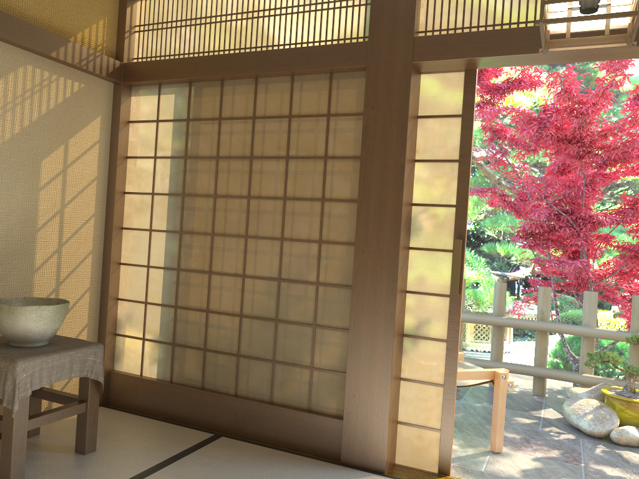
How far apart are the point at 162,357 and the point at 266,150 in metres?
1.56

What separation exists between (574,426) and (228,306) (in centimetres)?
285

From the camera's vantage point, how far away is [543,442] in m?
3.95

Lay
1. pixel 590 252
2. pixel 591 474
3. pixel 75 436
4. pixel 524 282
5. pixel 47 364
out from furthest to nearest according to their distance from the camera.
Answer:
1. pixel 524 282
2. pixel 590 252
3. pixel 591 474
4. pixel 75 436
5. pixel 47 364

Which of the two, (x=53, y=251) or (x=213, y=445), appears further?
(x=53, y=251)

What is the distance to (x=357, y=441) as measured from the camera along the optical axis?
305 cm

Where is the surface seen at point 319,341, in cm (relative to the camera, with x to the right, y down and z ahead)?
(0, 60, 326)

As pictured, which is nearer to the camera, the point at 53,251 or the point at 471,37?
the point at 471,37

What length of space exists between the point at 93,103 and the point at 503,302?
4.03m

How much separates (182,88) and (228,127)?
1.54ft

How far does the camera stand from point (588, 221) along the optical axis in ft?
17.7

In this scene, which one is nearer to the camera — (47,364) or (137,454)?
(47,364)

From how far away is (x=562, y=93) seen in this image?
4.70 meters

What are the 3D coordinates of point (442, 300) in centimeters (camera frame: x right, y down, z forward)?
(68, 34, 308)

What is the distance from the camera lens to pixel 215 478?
279 centimetres

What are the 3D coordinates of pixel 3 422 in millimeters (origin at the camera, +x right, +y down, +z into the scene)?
(-1480, 858, 2591)

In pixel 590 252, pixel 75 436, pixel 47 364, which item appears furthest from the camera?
pixel 590 252

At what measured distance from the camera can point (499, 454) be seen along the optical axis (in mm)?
3658

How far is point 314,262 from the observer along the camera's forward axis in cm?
328

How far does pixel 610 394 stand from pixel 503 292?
1.35m

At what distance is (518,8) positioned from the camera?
2.84 meters

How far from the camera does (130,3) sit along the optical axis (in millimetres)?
3831

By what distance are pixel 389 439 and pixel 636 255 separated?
379 centimetres
